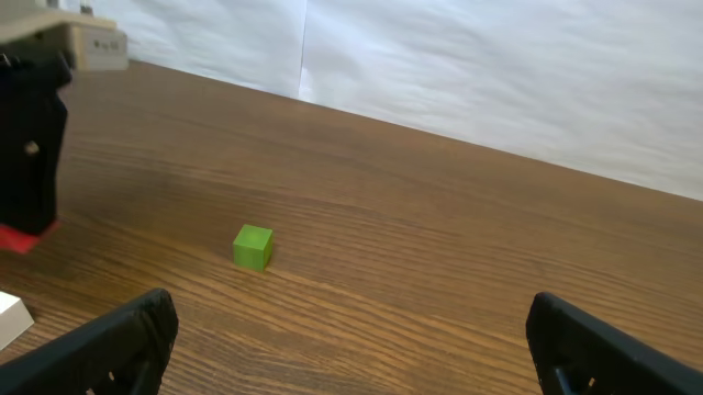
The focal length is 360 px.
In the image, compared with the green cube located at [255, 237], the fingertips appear lower.
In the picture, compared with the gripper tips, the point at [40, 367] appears lower.
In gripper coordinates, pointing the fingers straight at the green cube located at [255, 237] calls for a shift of 3.4 inches left and 4.1 inches down.
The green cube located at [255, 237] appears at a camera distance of 12.4 inches.
